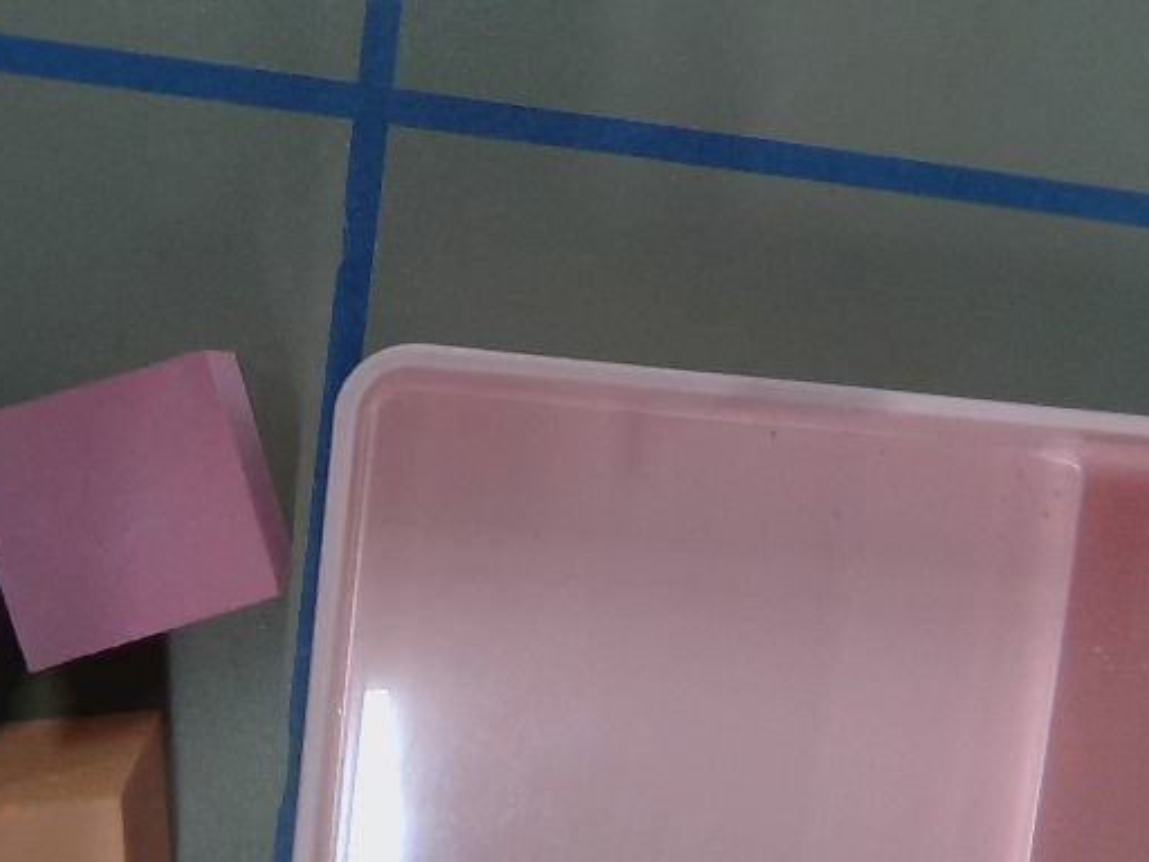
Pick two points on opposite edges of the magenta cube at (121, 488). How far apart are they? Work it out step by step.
Actual span ≈ 5.9 cm
Endpoints: (90, 384), (164, 629)
Span in pixels = sqrt((164 - 90)^2 + (629 - 384)^2) = 256 px
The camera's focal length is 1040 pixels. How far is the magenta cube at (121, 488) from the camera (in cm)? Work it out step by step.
Distance = focal length * actual span / span in pixels = 1040 * 5.9 / 256 = 24.0 cm
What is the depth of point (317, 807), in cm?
20.6
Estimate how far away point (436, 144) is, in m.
0.294
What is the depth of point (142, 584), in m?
0.238
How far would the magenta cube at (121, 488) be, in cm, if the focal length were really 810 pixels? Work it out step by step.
Distance = focal length * actual span / span in pixels = 810 * 5.9 / 256 = 18.7 cm
